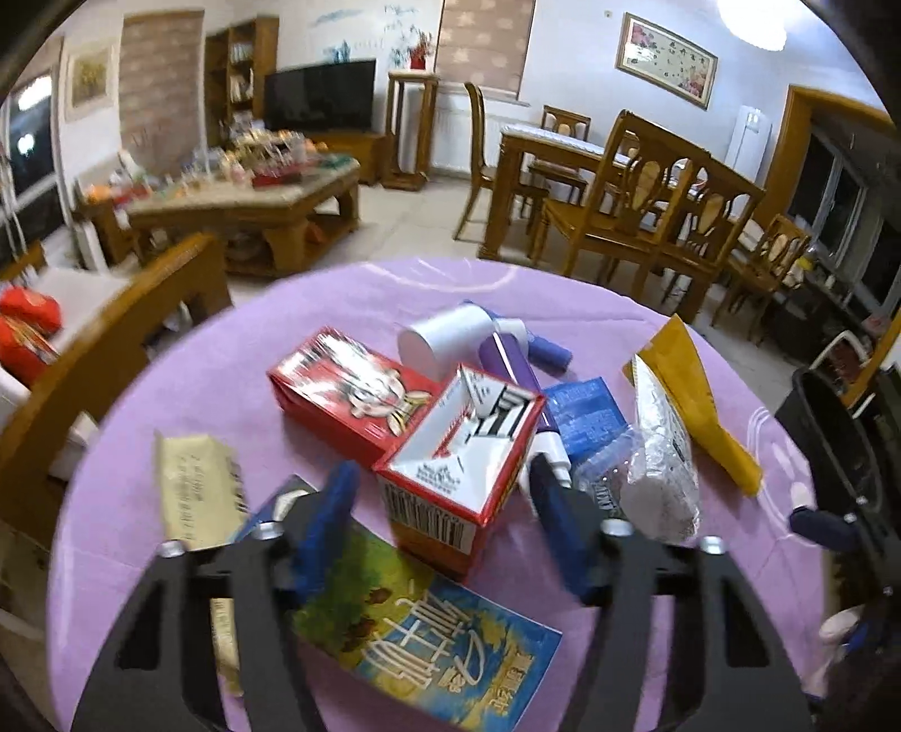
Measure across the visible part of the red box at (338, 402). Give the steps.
Physical size ≈ 5.3 cm
Edges: (316, 434), (374, 352)
Apparent size = √((374 - 316)² + (434 - 352)²) = 100 px
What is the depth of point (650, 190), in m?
1.051
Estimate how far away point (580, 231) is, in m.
1.247
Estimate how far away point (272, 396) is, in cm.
19.1
